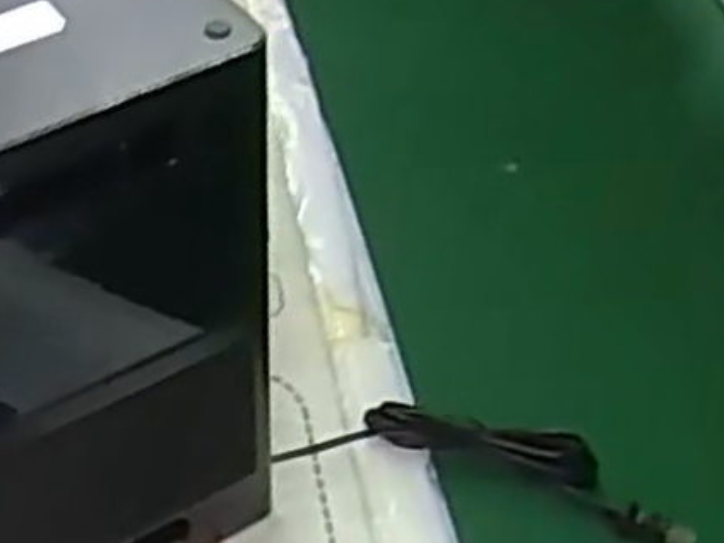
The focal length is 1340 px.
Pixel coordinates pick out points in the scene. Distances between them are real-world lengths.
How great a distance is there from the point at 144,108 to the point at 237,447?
10.12 inches

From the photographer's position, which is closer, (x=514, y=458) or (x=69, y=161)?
(x=69, y=161)

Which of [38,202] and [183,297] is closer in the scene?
[38,202]

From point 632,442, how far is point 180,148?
1.54 metres

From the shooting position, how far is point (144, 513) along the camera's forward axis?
728mm

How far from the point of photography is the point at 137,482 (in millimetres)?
706

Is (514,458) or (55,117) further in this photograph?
(514,458)

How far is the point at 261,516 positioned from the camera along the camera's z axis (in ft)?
2.69

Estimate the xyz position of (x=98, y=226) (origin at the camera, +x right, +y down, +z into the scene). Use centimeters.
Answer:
(-11.4, -1.9, 57.4)

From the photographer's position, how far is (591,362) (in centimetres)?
197.6

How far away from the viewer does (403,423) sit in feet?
2.81

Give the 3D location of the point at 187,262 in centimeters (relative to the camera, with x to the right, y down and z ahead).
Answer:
(-7.9, -0.4, 60.5)

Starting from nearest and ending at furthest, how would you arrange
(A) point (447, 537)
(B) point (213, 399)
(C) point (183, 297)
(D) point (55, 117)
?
(D) point (55, 117), (C) point (183, 297), (B) point (213, 399), (A) point (447, 537)

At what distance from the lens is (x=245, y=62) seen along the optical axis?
55.1 centimetres

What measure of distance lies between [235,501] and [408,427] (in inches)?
5.18

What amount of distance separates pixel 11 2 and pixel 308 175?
19.24 inches

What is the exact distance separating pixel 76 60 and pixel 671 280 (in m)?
1.40

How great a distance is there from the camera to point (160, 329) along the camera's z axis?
2.089ft

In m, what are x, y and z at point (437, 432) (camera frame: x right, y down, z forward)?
(0.048, 0.103, 0.862)

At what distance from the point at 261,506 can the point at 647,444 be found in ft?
4.22

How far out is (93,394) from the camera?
647 millimetres

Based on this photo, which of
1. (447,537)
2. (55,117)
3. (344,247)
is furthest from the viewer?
(344,247)

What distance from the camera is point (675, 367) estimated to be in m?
1.86
